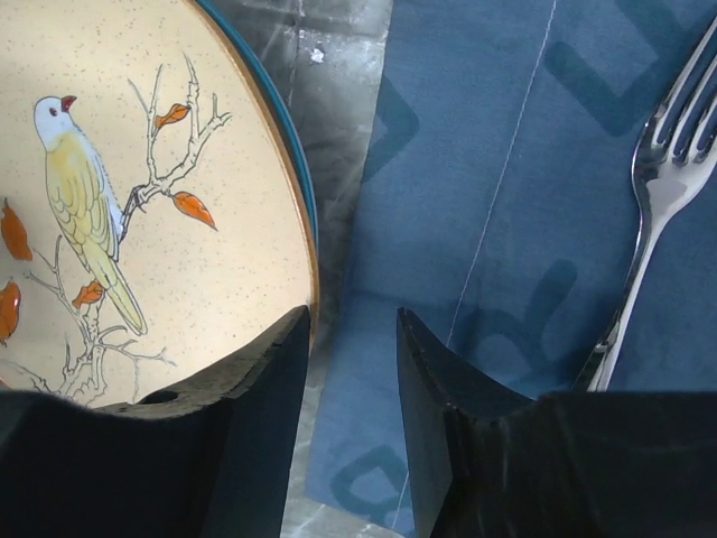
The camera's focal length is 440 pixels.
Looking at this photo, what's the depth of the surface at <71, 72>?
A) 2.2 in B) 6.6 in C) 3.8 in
B
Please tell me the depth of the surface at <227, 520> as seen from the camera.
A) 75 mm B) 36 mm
A
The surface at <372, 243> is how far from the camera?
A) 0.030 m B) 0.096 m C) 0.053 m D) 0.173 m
D
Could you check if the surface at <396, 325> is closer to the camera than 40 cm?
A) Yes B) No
A
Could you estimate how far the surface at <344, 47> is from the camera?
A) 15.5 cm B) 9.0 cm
A
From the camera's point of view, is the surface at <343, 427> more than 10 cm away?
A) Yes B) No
A
